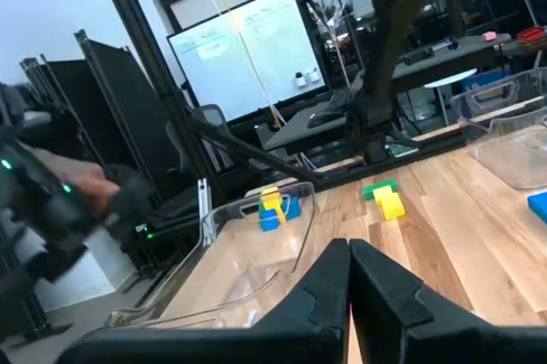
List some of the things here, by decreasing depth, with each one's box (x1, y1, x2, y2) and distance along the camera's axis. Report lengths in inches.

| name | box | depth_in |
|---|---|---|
| red object | [517, 27, 546, 44] | 93.7 |
| blue block | [281, 197, 302, 221] | 27.9 |
| yellow block | [261, 187, 286, 223] | 27.5 |
| blue block | [259, 204, 280, 232] | 27.3 |
| yellow block | [373, 186, 393, 205] | 23.5 |
| yellow block | [381, 193, 406, 220] | 21.7 |
| clear plastic bin | [105, 183, 317, 329] | 21.4 |

